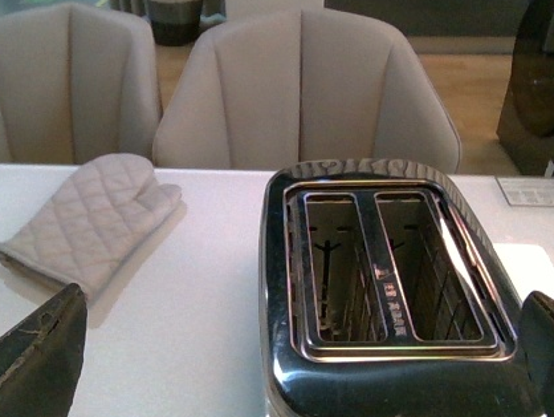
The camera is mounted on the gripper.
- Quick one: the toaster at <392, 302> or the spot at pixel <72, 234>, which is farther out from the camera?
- The spot at pixel <72, 234>.
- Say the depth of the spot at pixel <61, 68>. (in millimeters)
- 960 millimeters.
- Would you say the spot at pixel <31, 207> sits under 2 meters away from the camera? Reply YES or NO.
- YES.
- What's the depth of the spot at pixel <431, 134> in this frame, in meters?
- 0.843 meters.
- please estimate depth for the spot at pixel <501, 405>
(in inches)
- 10.2 inches.
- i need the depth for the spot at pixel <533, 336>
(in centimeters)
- 9.8 centimeters.
